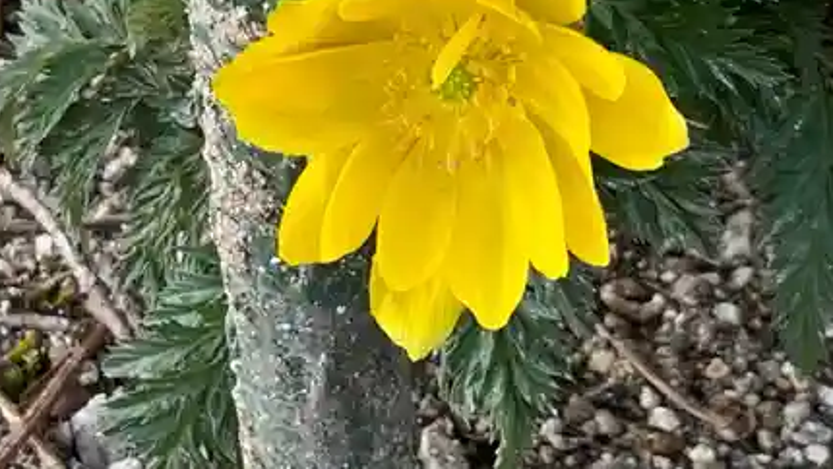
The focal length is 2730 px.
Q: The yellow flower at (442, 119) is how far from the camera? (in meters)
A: about 0.260 meters
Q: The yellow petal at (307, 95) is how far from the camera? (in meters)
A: about 0.247 meters
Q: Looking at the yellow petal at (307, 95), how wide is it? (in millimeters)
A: about 9 millimeters
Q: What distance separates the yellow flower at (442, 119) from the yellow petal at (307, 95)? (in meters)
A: about 0.019 meters
